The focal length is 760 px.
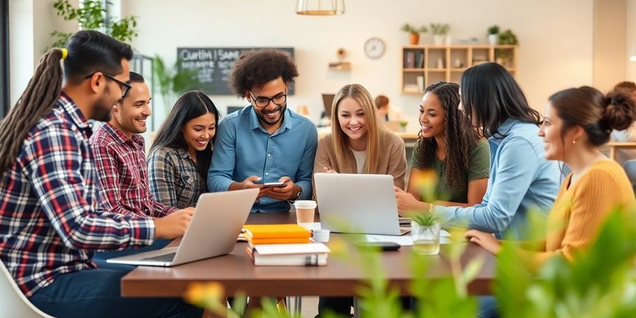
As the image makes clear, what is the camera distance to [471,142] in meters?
3.00

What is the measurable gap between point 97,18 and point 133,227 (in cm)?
562

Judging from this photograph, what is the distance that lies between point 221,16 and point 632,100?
354 inches

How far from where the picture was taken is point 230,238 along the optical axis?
6.71ft

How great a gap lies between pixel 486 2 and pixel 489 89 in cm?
848

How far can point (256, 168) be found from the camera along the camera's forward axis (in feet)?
10.9

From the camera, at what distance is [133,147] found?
9.24 feet

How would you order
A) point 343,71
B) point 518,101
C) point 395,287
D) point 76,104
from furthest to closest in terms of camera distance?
point 343,71
point 518,101
point 76,104
point 395,287

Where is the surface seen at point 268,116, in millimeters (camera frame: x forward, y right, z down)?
(3266, -212, -184)

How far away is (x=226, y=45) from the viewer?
10647mm

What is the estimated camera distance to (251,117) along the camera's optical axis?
11.0 ft

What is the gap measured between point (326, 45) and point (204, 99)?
7.52 meters

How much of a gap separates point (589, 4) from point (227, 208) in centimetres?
1000

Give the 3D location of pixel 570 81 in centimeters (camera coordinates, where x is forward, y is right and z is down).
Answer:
(1086, 360, -110)

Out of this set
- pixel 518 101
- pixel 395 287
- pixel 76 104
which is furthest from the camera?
pixel 518 101

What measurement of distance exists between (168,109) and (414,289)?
33.3ft

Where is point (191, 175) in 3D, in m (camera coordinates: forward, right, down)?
(3.30, -0.55, 0.07)

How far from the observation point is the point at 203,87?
10609 mm

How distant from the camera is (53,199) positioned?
6.07ft

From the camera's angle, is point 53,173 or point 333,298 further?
point 333,298

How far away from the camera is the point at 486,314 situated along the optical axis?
219cm

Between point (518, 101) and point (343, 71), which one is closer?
point (518, 101)

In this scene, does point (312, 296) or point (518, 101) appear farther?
point (518, 101)
